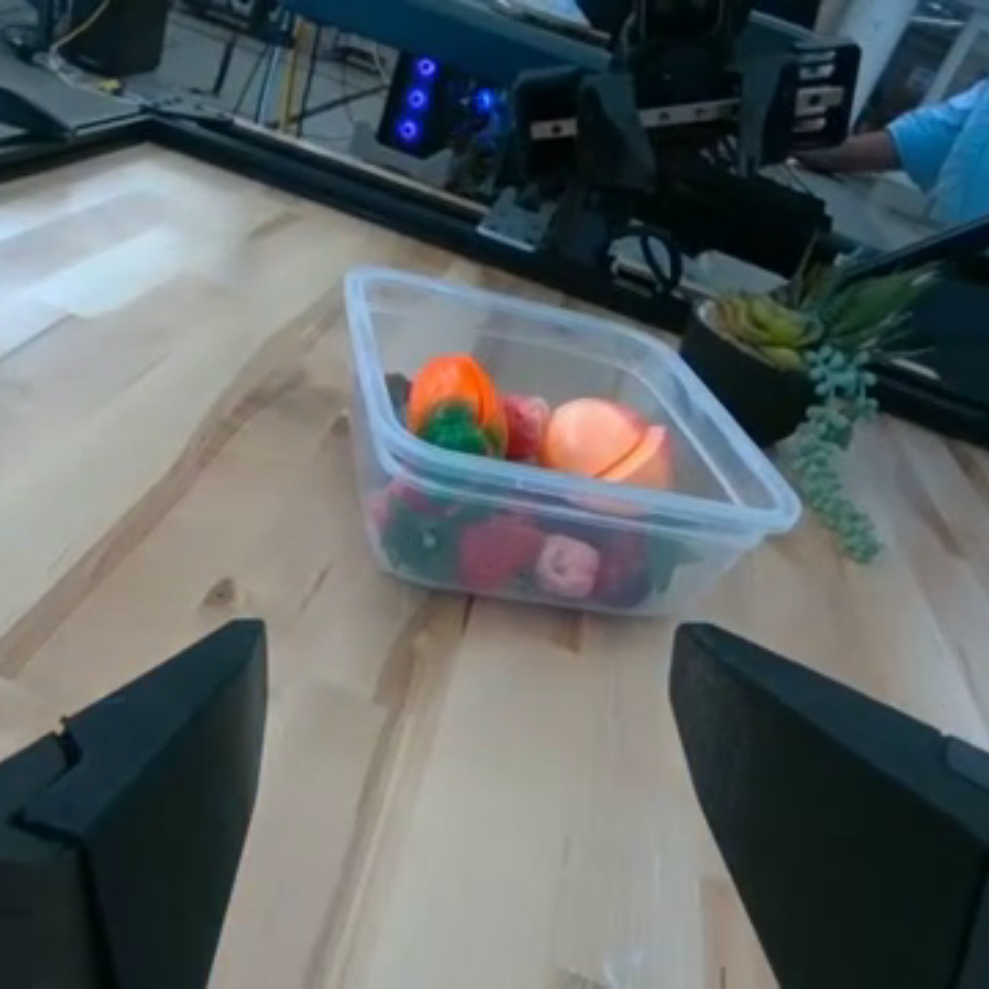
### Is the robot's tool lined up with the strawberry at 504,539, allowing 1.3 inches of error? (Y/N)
N

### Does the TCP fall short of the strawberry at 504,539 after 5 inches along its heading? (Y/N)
Y

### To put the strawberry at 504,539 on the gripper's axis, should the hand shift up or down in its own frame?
down

